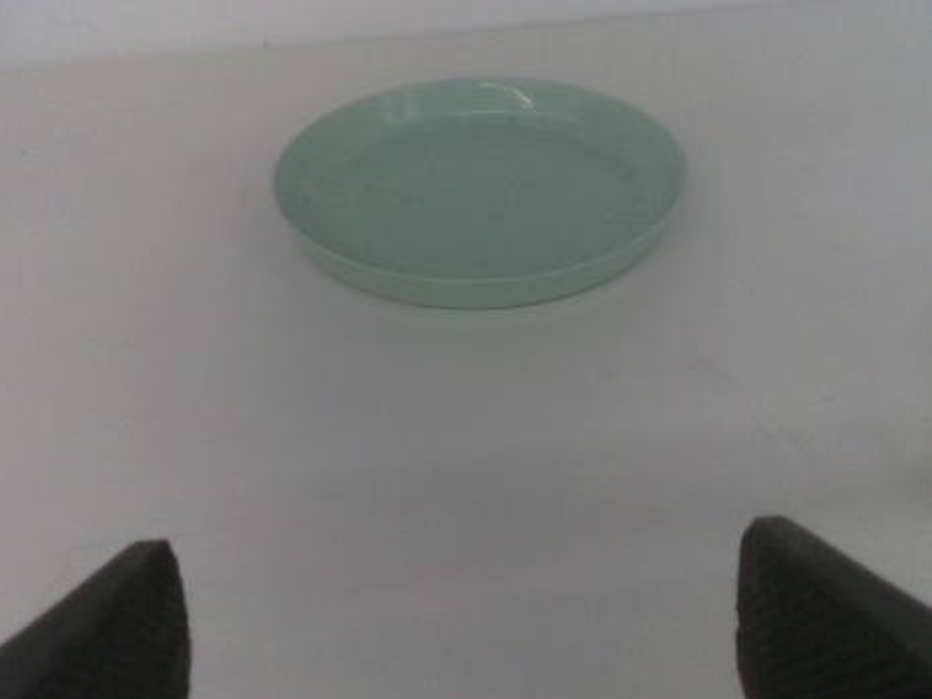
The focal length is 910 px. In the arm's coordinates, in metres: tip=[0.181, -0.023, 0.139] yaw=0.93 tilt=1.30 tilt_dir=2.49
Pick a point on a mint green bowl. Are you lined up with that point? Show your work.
Mint green bowl: at (481, 189)
Spot straight below the gripper: below the image
Offset right in the image ~ 0.018 m
Offset up in the image ~ 0.317 m
Image right, in the arm's axes = (cos(yaw), sin(yaw)) = (cos(0.93), sin(0.93)) = (0.598, 0.802)
Image up, in the arm's axes = (-sin(yaw), cos(yaw)) = (-0.802, 0.598)
Move = offset right * image right + offset up * image up = 0.018 * (0.598, 0.802) + 0.317 * (-0.802, 0.598) = (-0.243, 0.204) m
New position = tip + move = (0.181, -0.023) + (-0.243, 0.204) = (-0.062, 0.181) m
Length of the move = sqrt((-0.243)**2 + 0.204**2) = 0.317 m
Lined up (within 0.02 m)? 0.317 >= 0.02, so no
